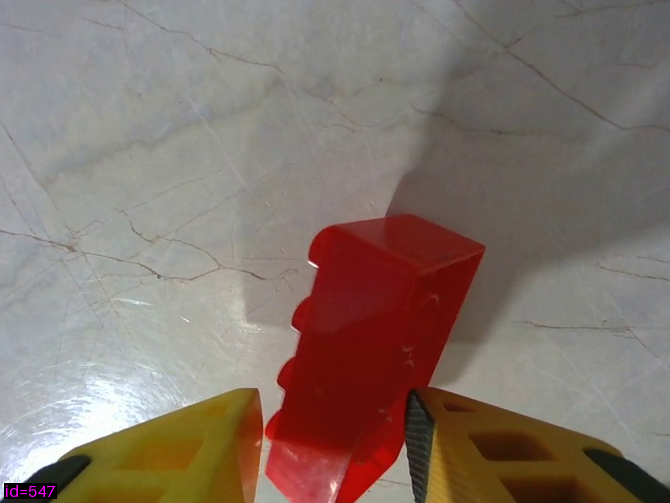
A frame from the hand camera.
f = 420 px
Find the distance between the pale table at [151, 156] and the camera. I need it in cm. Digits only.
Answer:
9.8
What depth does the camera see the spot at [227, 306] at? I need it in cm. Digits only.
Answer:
11.1
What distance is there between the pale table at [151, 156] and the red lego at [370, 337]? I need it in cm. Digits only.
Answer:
6.8
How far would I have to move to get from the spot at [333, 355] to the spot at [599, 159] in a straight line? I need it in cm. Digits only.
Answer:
7.2
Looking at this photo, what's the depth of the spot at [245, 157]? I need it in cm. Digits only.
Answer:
9.7
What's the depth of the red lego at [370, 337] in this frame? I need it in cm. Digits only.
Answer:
7.2
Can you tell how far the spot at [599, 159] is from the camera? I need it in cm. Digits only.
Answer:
9.2
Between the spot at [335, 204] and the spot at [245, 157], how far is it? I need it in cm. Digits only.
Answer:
2.4
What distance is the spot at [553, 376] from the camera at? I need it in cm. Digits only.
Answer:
11.2
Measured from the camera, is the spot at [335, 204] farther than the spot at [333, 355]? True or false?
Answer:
True
